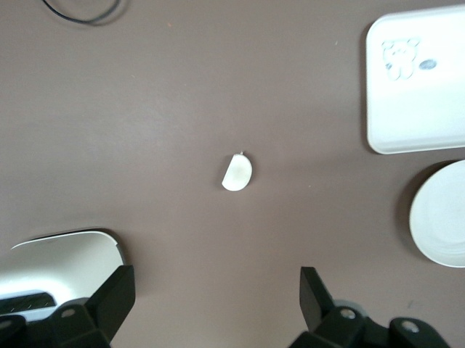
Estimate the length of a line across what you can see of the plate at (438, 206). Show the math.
True span ≈ 16.8 cm
Opposite edges: (437, 172), (437, 262)
Span in pixels = 262 − 172 = 90 px
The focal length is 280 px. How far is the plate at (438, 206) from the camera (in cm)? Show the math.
Distance from the camera = focal length × true span ÷ span in pixels = 280 × 16.8 ÷ 90 = 52.3 cm
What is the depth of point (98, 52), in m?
0.474
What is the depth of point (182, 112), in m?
0.490
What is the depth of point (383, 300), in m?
0.549
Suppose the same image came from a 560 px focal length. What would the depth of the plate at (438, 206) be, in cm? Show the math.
Distance from the camera = focal length × true span ÷ span in pixels = 560 × 16.8 ÷ 90 = 104.5 cm
